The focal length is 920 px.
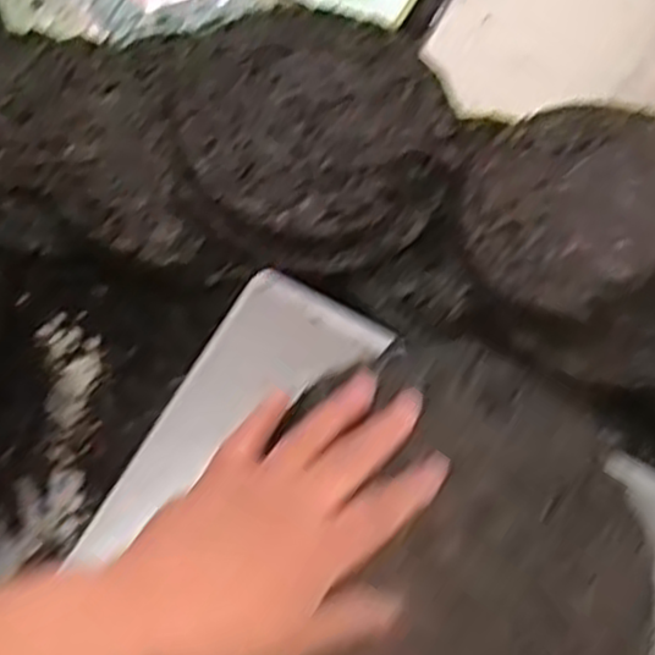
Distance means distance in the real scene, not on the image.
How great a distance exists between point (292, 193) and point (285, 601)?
324 millimetres

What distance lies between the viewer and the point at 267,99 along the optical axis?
65.6 cm

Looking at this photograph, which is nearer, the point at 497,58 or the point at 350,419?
the point at 350,419

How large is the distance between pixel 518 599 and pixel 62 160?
43.3 cm

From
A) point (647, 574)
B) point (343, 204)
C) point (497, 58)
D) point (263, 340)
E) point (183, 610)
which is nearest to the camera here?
point (183, 610)

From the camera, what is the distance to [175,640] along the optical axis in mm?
345

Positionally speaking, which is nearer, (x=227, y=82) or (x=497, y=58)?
(x=227, y=82)

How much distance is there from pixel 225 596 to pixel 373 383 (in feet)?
0.43

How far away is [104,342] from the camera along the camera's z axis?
67.2cm

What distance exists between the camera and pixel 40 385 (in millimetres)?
650

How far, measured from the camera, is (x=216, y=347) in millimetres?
477

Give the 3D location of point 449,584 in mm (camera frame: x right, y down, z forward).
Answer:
(54, 114, 405)

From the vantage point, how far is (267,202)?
61.6 cm

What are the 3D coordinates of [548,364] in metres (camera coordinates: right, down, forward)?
(0.143, 0.024, 0.597)

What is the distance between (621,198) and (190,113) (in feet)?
1.00

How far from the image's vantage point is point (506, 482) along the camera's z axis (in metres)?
0.43

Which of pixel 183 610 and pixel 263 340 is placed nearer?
pixel 183 610

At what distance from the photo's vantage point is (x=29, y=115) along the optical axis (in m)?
0.71

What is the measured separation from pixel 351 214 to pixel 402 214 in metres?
0.05

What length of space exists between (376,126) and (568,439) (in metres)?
0.30

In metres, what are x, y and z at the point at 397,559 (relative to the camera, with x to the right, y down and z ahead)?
(0.031, 0.103, 0.407)

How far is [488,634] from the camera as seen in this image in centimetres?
39.6

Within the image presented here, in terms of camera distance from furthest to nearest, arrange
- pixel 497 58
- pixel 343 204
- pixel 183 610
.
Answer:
pixel 497 58, pixel 343 204, pixel 183 610
